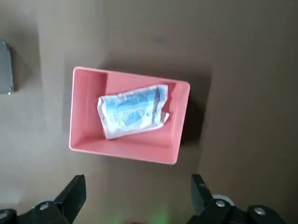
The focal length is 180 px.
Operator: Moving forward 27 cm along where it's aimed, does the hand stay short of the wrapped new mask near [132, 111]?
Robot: yes
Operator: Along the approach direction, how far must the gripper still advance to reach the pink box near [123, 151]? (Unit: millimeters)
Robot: 392 mm
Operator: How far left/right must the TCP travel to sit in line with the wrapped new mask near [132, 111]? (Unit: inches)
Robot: left: 1.9 in
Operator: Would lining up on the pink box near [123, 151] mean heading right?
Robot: no
